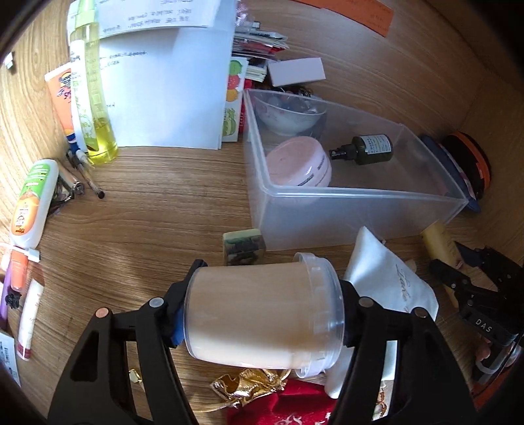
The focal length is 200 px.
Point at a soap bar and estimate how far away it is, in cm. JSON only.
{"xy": [244, 245], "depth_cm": 12.5}
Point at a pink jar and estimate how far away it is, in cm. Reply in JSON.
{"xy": [298, 162], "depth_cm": 14.5}
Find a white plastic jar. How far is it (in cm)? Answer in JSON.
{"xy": [262, 319], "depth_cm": 7.1}
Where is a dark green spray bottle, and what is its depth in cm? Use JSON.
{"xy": [367, 150], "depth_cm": 22.7}
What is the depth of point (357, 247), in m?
0.116
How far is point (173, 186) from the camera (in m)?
0.185
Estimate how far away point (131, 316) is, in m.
0.067
